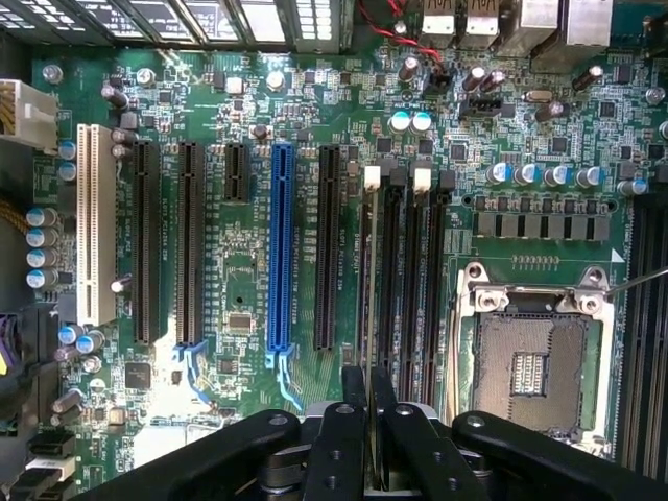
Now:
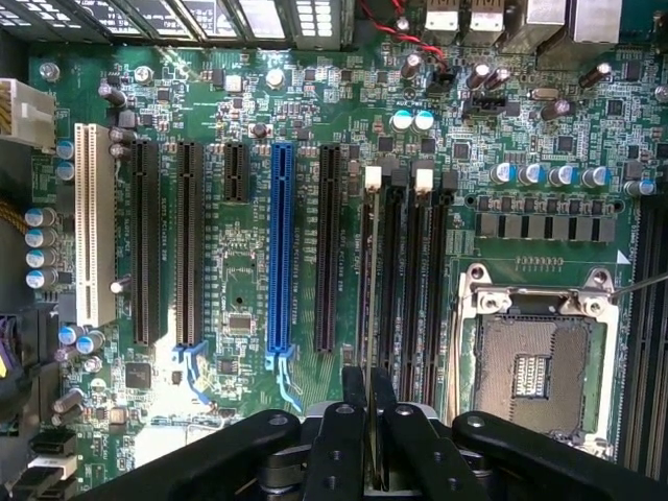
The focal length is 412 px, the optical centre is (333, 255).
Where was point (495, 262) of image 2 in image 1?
[492, 261]
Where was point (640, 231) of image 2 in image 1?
[633, 230]
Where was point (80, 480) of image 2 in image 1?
[78, 482]
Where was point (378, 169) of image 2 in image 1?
[377, 169]
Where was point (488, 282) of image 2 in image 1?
[486, 280]
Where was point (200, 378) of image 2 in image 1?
[200, 377]
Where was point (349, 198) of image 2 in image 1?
[348, 198]
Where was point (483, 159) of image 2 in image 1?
[480, 159]
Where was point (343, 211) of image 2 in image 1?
[343, 211]
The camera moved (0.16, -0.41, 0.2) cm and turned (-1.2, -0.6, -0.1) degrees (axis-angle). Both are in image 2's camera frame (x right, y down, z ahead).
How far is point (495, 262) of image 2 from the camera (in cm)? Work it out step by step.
Match in image 1: (492, 261)
Lens distortion: small
Without the rotation = (492, 261) rotated by (1.2, 0.6, 0.1) degrees = (497, 253)
Parallax in y = 253 - 262 = -9 px, too small to triangulate
Depth: about 18.5 cm
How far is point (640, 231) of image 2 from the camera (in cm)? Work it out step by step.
Match in image 1: (633, 230)
Lens distortion: small
Without the rotation = (633, 230) rotated by (1.2, 0.6, 0.1) degrees = (640, 222)
Parallax in y = 222 - 231 = -9 px, too small to triangulate
Depth: about 18.3 cm
